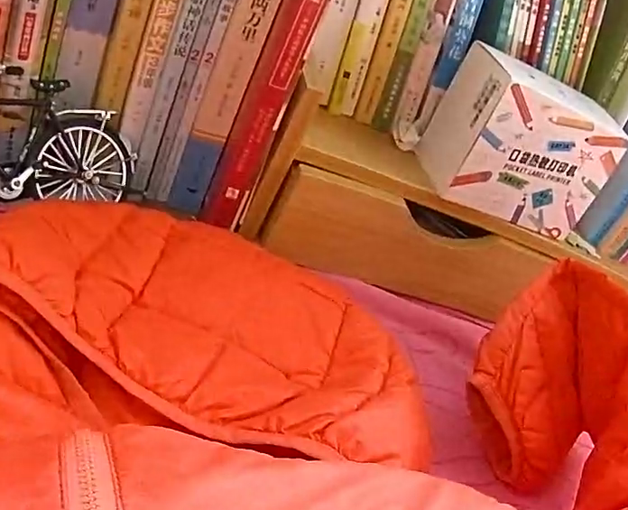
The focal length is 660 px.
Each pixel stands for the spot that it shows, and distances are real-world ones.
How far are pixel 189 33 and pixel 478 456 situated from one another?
310 mm

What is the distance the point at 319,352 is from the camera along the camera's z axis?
1.193 ft

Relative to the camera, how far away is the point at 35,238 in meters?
0.310

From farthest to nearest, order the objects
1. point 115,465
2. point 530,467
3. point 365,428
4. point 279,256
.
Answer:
1. point 279,256
2. point 530,467
3. point 365,428
4. point 115,465

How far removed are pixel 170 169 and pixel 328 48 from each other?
133 mm

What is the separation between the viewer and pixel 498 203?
44.2 cm

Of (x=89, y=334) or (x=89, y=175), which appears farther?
(x=89, y=175)

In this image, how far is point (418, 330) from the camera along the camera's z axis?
0.465m

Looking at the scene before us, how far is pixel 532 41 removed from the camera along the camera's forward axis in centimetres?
45.0

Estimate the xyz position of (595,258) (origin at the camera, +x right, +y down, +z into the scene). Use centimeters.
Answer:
(22.3, -0.4, 49.7)

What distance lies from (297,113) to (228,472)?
9.77 inches

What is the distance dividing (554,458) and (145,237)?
0.285m

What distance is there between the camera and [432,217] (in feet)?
1.492

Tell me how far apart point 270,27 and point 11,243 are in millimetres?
196

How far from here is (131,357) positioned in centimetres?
30.5

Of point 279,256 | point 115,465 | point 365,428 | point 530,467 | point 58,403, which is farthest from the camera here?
point 279,256

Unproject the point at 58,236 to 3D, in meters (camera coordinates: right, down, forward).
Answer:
(-0.131, -0.012, 0.329)

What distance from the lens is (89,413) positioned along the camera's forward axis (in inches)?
10.96

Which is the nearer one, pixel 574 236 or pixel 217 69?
pixel 217 69

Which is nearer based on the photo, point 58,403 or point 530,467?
point 58,403

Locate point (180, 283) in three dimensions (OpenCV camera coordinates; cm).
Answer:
(-7.3, 1.5, 35.8)

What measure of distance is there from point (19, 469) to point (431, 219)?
1.128 ft

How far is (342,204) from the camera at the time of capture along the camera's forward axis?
16.62 inches
